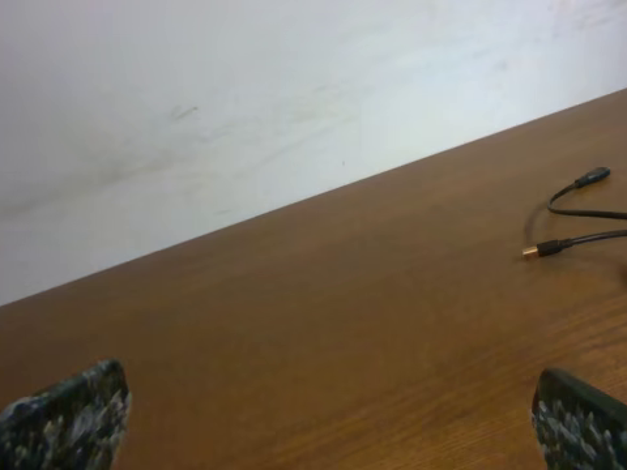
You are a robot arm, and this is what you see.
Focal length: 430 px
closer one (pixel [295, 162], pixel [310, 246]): pixel [310, 246]
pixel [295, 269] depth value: 47.5 centimetres
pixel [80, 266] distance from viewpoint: 61.8 centimetres
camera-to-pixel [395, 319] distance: 35.9 centimetres
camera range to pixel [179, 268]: 56.2 centimetres
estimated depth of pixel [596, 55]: 61.5 centimetres
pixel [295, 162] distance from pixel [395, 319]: 31.7 centimetres
